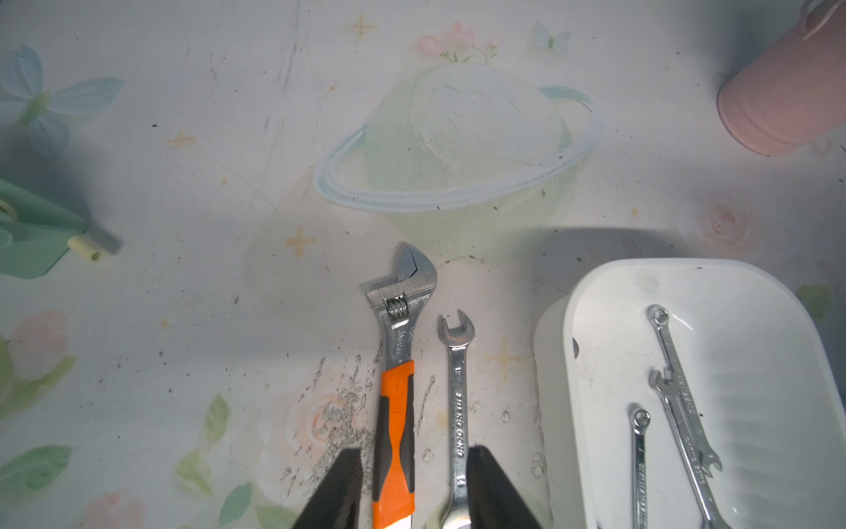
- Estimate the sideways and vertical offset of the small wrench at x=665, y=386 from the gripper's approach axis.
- 198 millimetres right, 86 millimetres down
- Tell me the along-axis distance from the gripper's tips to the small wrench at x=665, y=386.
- around 110 millimetres
